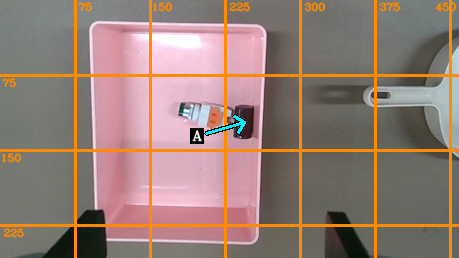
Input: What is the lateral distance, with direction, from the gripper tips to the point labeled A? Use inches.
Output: 0.8 inches to the right
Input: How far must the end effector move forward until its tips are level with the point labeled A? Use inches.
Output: 17.3 inches
